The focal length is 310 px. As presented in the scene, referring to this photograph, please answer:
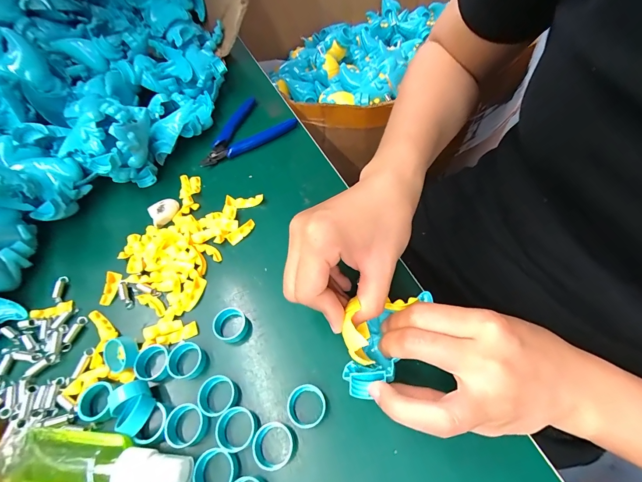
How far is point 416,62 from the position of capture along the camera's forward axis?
0.308 m

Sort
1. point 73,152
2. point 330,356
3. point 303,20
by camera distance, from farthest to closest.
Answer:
point 303,20
point 73,152
point 330,356

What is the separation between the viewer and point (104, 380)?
231mm

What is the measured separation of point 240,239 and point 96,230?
0.631 feet

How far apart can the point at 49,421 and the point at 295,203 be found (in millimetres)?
253

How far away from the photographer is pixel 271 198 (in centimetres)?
31.8

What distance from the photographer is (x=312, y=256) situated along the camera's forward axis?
184mm

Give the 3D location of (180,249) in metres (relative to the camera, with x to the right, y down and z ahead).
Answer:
(-0.128, 0.008, 0.284)

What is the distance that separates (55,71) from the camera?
1.241ft

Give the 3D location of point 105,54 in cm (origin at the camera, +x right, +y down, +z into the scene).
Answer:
(-26.9, -23.3, 38.9)

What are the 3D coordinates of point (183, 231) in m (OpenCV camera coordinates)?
(-0.134, -0.009, 0.302)

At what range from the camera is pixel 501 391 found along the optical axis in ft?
0.550

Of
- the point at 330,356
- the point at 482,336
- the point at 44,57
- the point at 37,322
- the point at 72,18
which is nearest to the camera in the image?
the point at 482,336

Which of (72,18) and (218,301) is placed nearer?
(218,301)

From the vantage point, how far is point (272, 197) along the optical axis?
1.044ft

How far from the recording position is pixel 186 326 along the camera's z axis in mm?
251

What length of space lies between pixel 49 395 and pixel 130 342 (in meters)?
0.066

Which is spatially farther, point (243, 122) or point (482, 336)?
point (243, 122)

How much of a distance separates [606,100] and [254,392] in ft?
1.014

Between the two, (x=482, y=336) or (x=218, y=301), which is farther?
(x=218, y=301)

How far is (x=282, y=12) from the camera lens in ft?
2.743

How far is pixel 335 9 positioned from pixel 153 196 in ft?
3.233

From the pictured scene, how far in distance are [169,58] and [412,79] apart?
319mm
